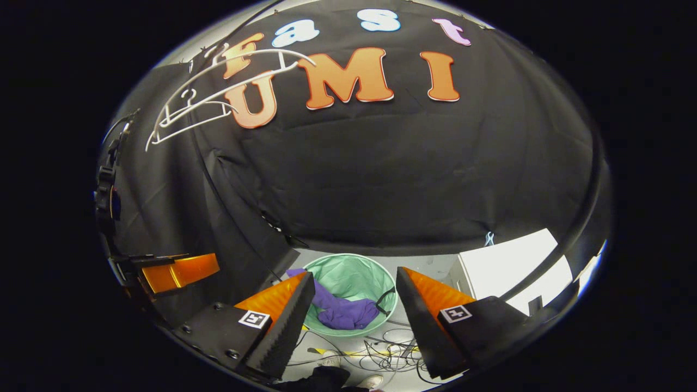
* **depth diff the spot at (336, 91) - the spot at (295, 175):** -0.299m
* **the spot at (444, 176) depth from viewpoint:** 0.783m
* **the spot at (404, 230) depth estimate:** 1.062m
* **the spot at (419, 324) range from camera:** 0.074m
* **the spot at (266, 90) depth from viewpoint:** 0.552m
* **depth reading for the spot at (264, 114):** 0.632m
